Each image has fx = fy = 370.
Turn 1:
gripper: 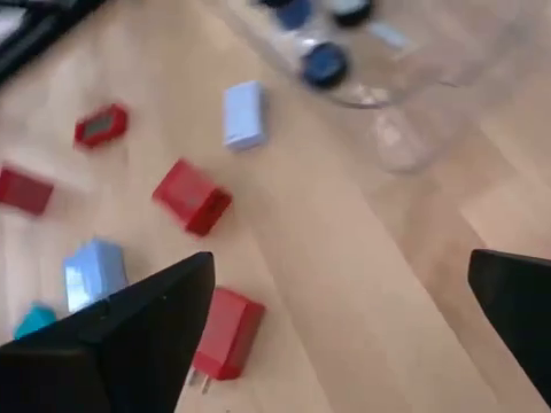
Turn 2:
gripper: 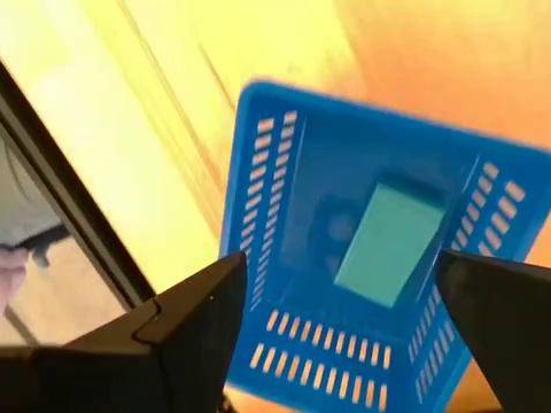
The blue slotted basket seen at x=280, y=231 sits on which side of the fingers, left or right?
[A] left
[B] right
A
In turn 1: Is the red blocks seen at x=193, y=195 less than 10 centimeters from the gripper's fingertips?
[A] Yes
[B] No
B
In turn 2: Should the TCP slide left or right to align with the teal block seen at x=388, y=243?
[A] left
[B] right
B
